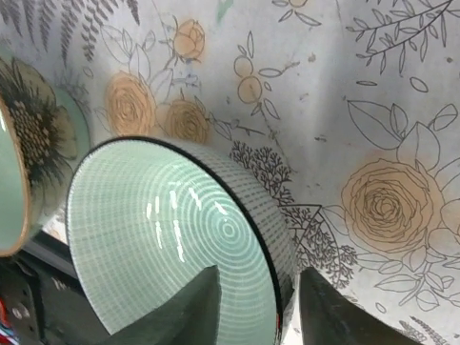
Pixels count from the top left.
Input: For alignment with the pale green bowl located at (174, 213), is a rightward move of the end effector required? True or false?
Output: false
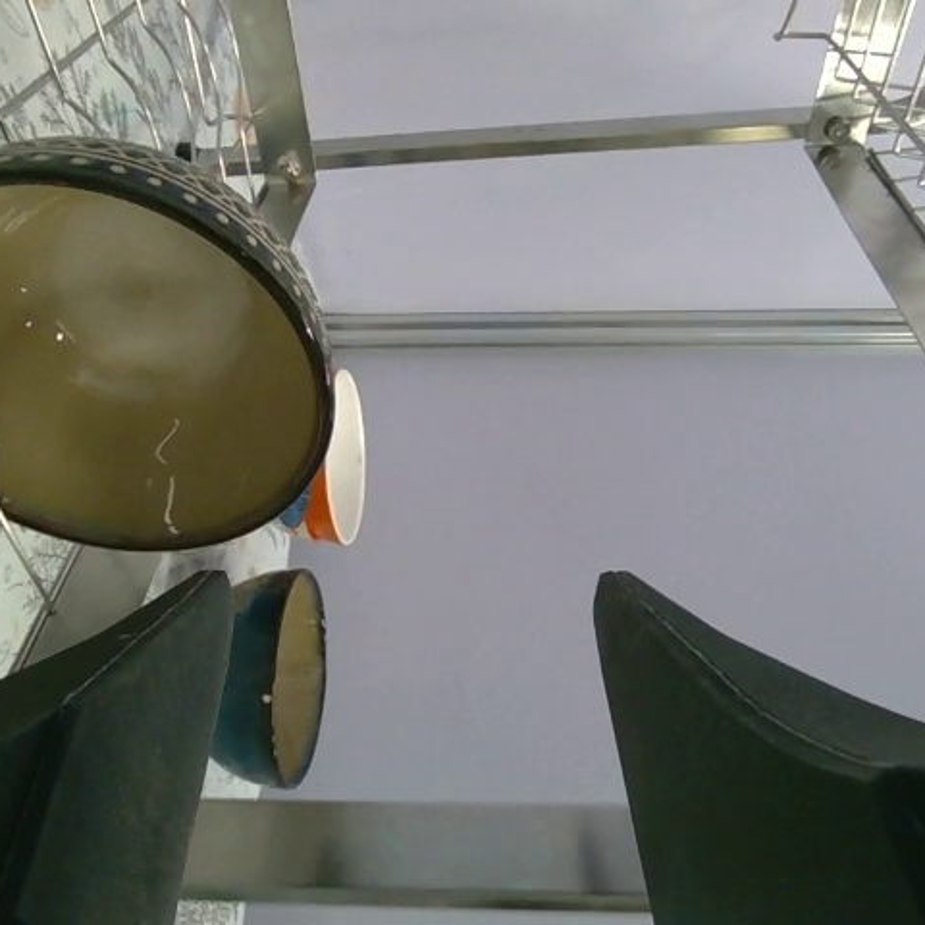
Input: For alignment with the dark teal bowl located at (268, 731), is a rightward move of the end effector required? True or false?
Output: false
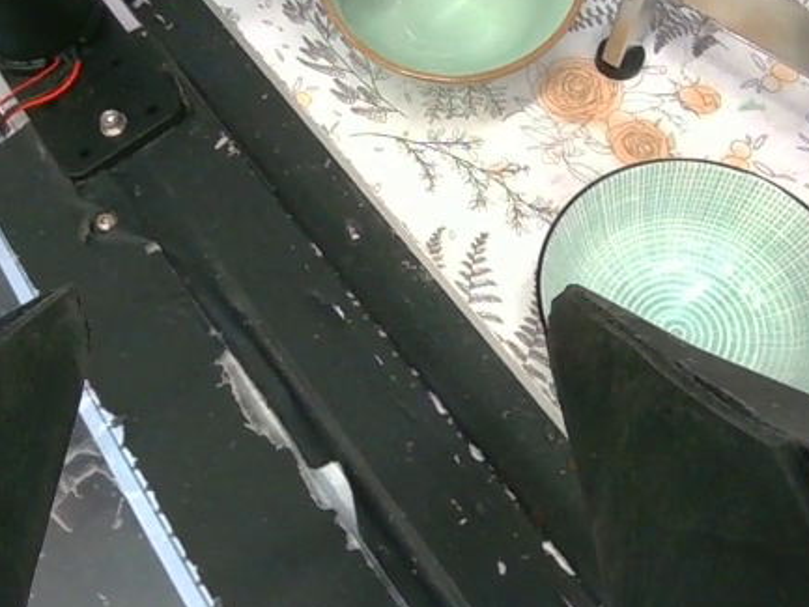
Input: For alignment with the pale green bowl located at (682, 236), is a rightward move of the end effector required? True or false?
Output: true
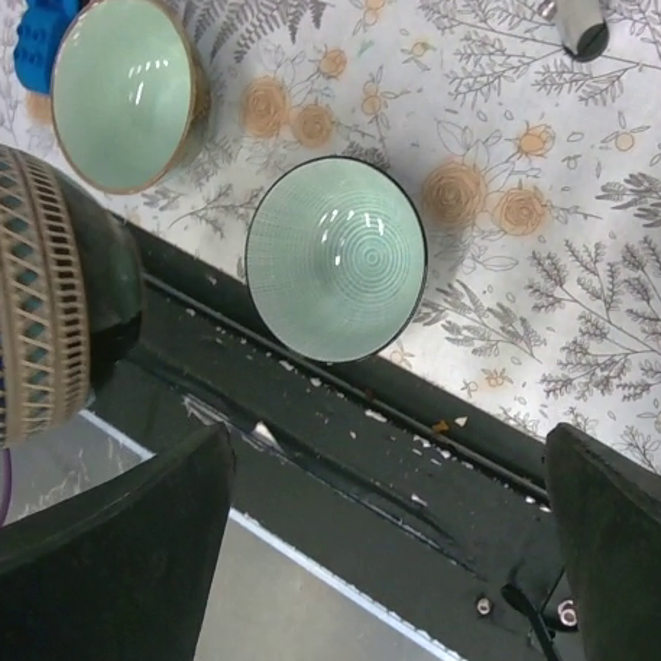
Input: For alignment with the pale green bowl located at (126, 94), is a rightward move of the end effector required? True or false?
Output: false
